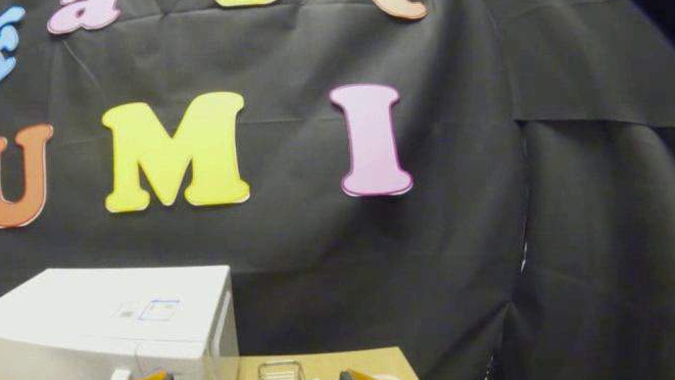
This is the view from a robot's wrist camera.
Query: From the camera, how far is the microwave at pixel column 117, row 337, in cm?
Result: 28.5 cm.
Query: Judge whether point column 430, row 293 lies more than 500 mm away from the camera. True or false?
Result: True.
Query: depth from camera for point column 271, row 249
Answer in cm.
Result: 74.9 cm.
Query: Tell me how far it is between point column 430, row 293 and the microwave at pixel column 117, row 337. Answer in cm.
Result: 77.0 cm.
